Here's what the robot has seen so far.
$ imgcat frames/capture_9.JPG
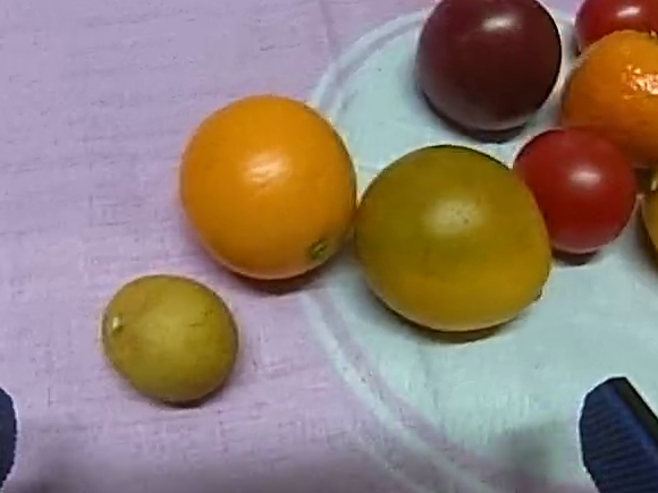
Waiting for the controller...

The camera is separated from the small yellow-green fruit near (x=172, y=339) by 12.3 cm.
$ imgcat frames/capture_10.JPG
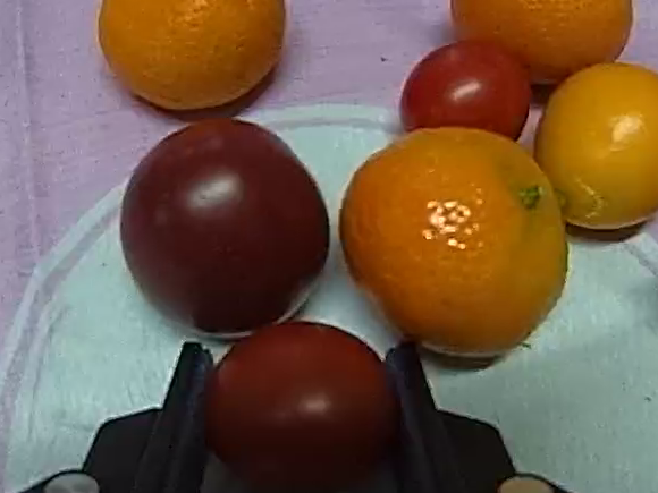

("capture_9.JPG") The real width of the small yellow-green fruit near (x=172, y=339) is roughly 2.7 cm.
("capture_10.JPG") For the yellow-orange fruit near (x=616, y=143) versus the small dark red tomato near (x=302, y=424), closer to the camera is the small dark red tomato.
